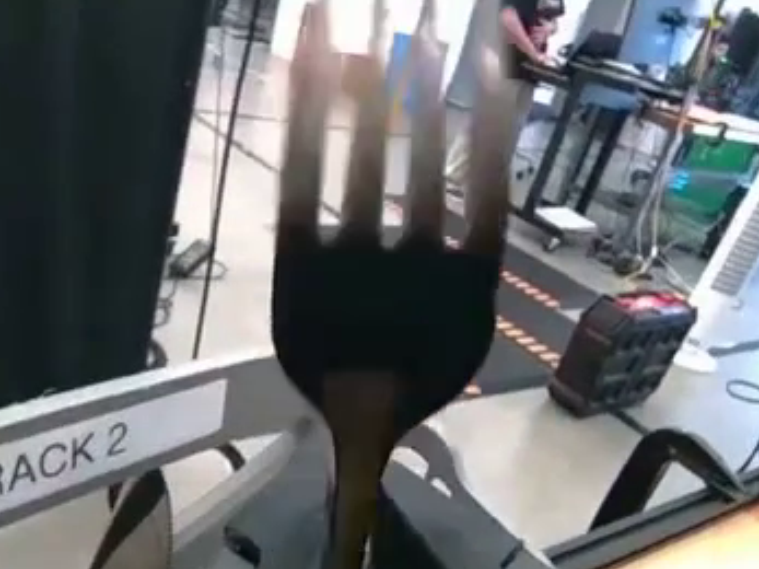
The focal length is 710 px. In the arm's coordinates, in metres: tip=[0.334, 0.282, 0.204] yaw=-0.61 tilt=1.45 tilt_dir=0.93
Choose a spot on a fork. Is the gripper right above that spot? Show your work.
Fork: pixel (381, 281)
Going straight down, the gripper lands at: (360, 498)
Error right in the picture ≈ -0.007 m (measured parallel to the ground, though from here the point appears right of the landing spot)
Error up in the picture ≈ -0.005 m (measured parallel to the ground, though from here the point appears above the landing spot)
Picture right, in the arm's axes = (cos(yaw), sin(yaw)) = (cos(-0.61), sin(-0.61)) = (0.820, -0.573)
Picture up, in the arm's axes = (-sin(yaw), cos(yaw)) = (0.573, 0.820)
Move = error right · picture right + error up · picture up = -0.007 · (0.820, -0.573) + (-0.005) · (0.573, 0.820) = (-0.009, 0.000) m
New position = tip + move = (0.334, 0.282) + (-0.009, 0.000) = (0.325, 0.282) m
Distance to move = √((-0.009)² + 0.000²) = 0.009 m
Lined up (within 0.02 m)? 0.009 < 0.02, so yes
